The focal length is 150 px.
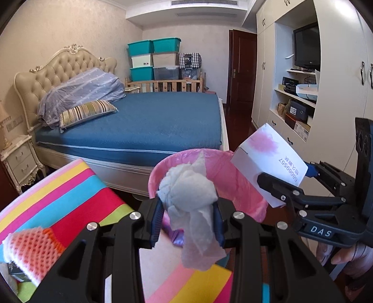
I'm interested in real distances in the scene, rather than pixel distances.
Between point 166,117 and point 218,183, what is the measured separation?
0.76 meters

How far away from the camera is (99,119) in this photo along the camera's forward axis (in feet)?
3.50

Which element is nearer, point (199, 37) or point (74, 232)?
point (74, 232)

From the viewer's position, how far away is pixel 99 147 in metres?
0.82

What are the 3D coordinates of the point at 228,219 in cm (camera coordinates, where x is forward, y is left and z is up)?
(7.5, -2.4, -3.9)

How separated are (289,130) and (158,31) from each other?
13.140 ft

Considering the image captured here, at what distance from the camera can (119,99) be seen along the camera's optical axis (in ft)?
5.58

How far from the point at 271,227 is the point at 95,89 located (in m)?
1.94

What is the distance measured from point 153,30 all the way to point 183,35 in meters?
0.91

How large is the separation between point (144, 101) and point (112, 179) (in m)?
1.01

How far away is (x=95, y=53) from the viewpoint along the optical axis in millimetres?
1785

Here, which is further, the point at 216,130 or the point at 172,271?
the point at 216,130

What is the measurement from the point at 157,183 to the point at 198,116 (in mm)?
869

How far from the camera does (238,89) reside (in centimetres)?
328.7

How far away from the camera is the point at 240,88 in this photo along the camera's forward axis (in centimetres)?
325.4

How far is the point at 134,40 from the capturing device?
282.3 centimetres

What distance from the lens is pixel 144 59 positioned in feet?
8.84

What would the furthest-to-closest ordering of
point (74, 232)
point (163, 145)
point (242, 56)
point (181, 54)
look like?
point (242, 56)
point (181, 54)
point (163, 145)
point (74, 232)

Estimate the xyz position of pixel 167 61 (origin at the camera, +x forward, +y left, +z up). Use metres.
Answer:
(2.662, 0.404, 1.890)

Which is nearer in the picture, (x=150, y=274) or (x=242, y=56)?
(x=150, y=274)

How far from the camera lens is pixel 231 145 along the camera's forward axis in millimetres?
1998

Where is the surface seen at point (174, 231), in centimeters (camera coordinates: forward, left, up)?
(19.4, 1.7, -11.8)

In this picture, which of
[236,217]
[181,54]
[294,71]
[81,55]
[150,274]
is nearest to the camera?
[236,217]
